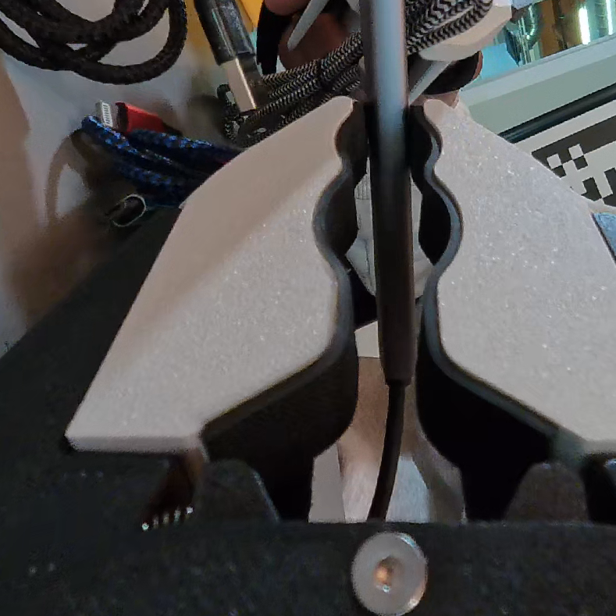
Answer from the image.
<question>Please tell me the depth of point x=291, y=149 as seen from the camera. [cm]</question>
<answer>Around 10.5cm.</answer>
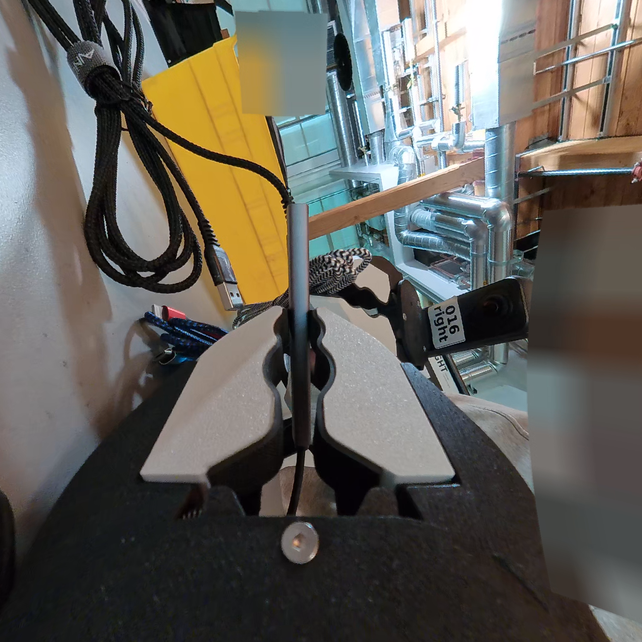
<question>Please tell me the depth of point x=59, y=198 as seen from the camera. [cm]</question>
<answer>Around 11.0cm.</answer>
